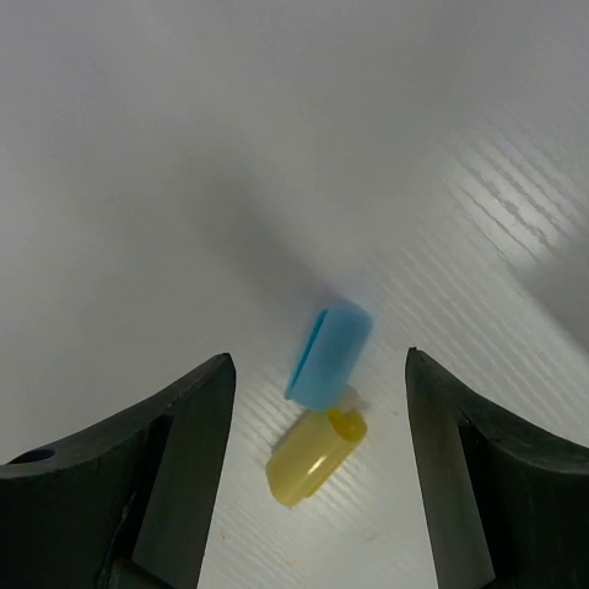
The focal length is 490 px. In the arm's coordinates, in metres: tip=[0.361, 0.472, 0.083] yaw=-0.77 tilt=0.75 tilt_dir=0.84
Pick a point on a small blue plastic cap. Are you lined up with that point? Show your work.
Small blue plastic cap: at (331, 347)
Where the gripper would land, going straight down: (325, 339)
Offset right in the image ~ 0.003 m
Offset up in the image ~ -0.003 m
Image right, in the arm's axes = (cos(yaw), sin(yaw)) = (cos(-0.77), sin(-0.77)) = (0.718, -0.696)
Image up, in the arm's axes = (-sin(yaw), cos(yaw)) = (0.696, 0.718)
Move = offset right * image right + offset up * image up = 0.003 * (0.718, -0.696) + (-0.003) * (0.696, 0.718) = (0.000, -0.004) m
Target = tip + move = (0.361, 0.472) + (0.000, -0.004) = (0.361, 0.468) m
Distance to move = sqrt(0.000**2 + (-0.004)**2) = 0.004 m
Lined up (within 0.02 m)? 0.004 < 0.02, so yes
